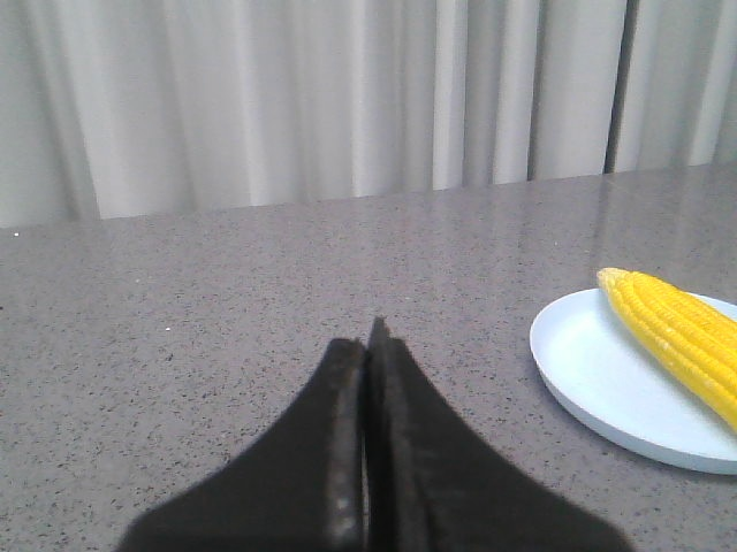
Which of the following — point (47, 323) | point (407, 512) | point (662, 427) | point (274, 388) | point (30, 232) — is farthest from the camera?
point (30, 232)

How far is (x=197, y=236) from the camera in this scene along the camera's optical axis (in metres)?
0.632

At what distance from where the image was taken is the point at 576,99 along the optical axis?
755 millimetres

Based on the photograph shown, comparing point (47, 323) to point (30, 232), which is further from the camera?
point (30, 232)

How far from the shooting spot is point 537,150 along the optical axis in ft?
2.580

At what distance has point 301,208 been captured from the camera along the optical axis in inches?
27.83

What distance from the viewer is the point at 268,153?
70.4cm

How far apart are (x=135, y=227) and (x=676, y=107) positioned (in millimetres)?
733

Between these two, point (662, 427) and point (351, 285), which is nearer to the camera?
point (662, 427)

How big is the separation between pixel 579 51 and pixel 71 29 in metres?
0.600

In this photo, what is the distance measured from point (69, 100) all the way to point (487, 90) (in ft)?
1.661

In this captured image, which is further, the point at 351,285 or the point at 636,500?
the point at 351,285

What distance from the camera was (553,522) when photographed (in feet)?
0.198

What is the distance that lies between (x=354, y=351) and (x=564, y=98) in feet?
2.402

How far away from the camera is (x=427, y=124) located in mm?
737

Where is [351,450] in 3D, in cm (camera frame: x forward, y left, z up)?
(7.7, 0.2, -2.7)

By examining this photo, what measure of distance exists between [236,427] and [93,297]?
0.240 m

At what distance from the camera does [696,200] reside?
68.1 centimetres

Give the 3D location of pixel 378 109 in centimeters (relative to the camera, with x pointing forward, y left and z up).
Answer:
(70.8, -1.1, 17.7)

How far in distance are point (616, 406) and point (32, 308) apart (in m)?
0.470

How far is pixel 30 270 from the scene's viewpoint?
0.566m

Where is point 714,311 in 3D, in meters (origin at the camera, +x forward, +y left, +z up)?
(0.378, -0.229, -0.040)

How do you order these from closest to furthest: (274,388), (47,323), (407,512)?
(407,512), (274,388), (47,323)
